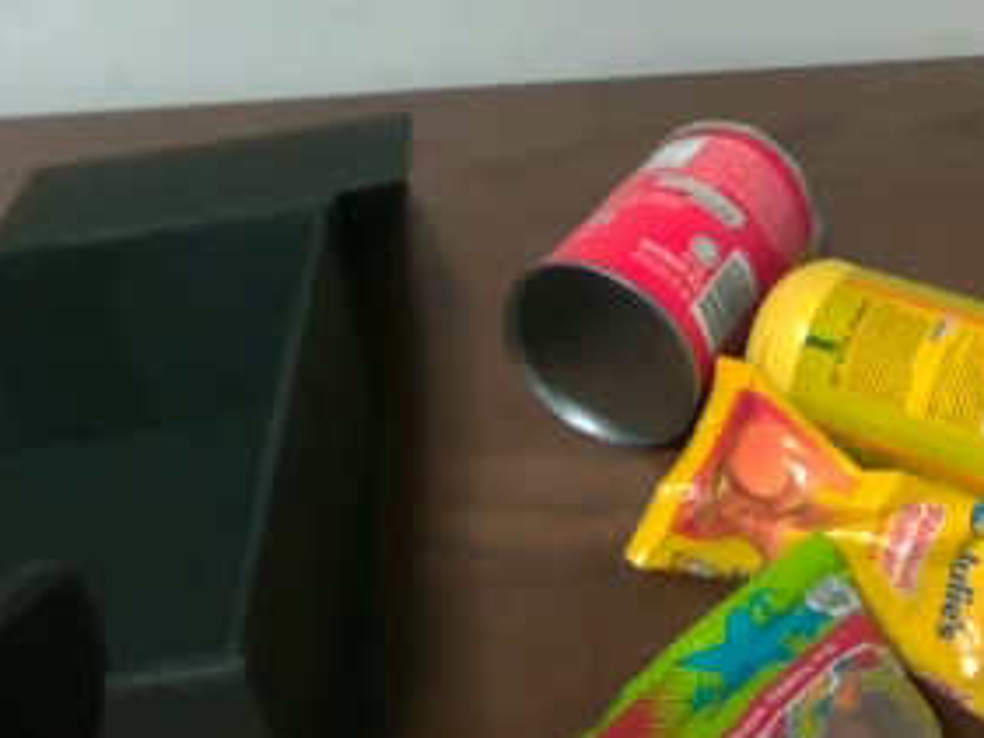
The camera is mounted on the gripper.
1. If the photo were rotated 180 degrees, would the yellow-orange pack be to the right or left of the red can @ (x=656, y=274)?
left
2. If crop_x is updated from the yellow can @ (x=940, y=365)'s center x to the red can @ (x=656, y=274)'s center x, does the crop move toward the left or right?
left
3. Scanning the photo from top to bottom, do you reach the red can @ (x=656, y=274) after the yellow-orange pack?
no
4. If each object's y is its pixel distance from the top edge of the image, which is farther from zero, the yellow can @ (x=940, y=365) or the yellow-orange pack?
the yellow-orange pack
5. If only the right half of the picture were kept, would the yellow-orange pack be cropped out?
no
